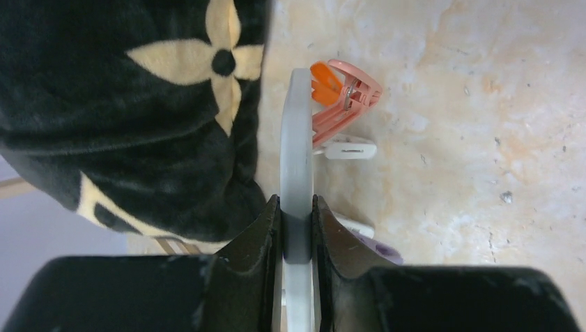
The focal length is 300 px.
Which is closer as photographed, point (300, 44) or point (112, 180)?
point (112, 180)

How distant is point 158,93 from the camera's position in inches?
9.10

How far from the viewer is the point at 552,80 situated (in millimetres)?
189

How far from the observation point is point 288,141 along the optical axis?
0.12 m

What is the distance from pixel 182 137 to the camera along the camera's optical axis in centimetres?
25.7

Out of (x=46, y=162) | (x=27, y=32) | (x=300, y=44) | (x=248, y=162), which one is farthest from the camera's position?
(x=248, y=162)

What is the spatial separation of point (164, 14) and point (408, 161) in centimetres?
22.1

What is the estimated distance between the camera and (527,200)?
214 millimetres

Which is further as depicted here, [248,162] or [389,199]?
[248,162]

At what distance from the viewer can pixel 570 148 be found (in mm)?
193

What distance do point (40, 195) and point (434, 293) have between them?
63.2cm

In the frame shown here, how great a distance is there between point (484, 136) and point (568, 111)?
48mm

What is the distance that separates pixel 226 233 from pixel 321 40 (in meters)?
0.20

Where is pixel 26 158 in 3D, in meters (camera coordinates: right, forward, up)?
(-0.204, 0.230, 0.006)

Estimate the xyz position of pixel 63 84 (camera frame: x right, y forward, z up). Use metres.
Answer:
(-0.152, 0.200, 0.054)

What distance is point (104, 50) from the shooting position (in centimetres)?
20.0

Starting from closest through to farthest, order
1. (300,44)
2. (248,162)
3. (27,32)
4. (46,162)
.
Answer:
(27,32) < (46,162) < (300,44) < (248,162)

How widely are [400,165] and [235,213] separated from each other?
16.9cm

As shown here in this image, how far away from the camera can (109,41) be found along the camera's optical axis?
20.0 centimetres

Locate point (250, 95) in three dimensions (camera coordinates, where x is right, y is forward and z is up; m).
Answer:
(-0.044, 0.311, 0.073)

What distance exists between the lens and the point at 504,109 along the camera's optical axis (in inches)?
8.17

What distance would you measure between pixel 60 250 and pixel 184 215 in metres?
0.46

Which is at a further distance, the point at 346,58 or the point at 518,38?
the point at 346,58
